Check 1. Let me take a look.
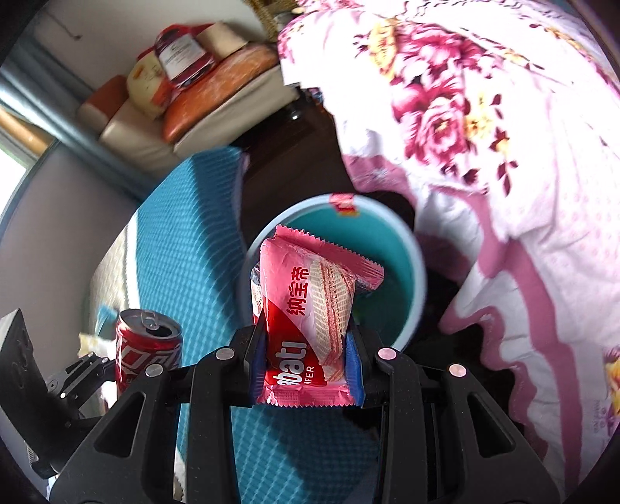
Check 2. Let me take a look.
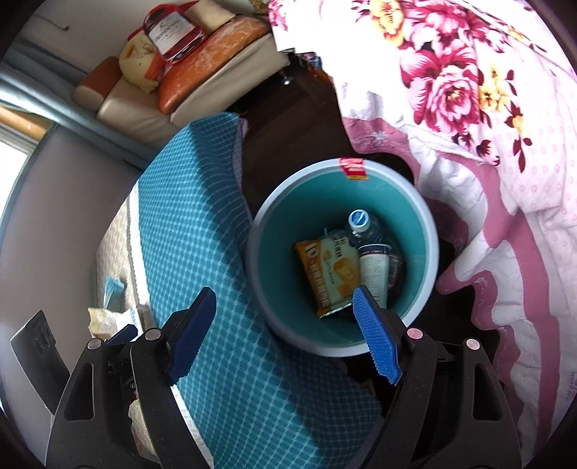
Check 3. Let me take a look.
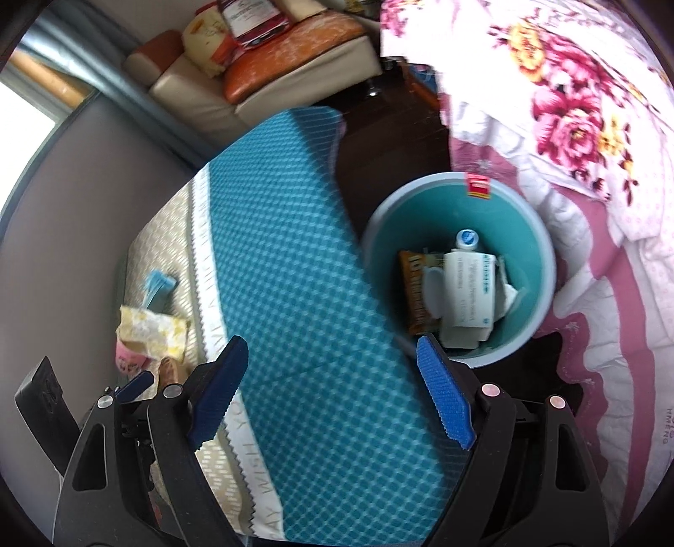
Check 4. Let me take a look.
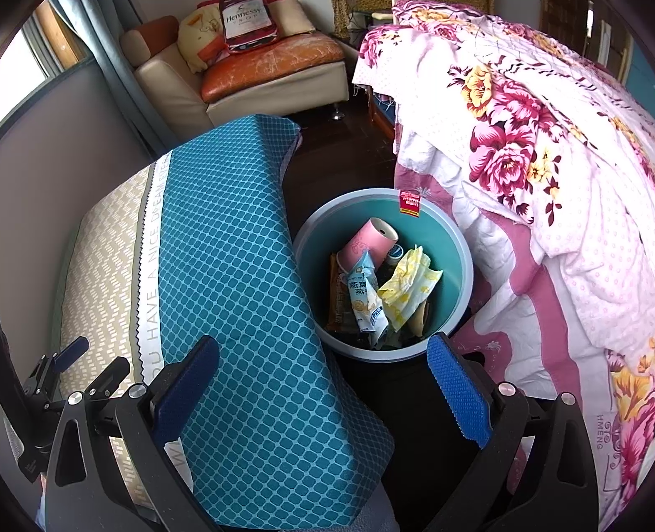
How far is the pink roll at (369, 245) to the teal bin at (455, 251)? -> 12.5 centimetres
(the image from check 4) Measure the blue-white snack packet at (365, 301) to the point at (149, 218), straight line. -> 37.2 centimetres
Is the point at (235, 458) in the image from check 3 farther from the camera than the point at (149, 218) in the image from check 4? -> no
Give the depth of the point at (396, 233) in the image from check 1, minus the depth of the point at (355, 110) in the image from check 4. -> -95.9 centimetres
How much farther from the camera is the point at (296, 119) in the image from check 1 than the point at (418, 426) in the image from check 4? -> 70.2 centimetres
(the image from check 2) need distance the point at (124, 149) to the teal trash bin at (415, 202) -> 121.1 centimetres
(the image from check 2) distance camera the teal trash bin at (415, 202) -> 21.4 centimetres
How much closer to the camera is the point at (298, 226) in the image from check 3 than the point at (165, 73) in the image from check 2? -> 62.8 centimetres
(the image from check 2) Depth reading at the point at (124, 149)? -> 85.4 centimetres
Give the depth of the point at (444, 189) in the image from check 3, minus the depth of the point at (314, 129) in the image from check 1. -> -78.2 centimetres
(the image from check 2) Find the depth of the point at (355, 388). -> 24.8 centimetres
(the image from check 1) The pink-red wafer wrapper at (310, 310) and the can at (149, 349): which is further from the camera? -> the can
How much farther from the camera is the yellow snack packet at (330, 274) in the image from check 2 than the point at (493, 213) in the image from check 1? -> 18.9 centimetres
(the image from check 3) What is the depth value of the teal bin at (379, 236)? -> 32.5 centimetres
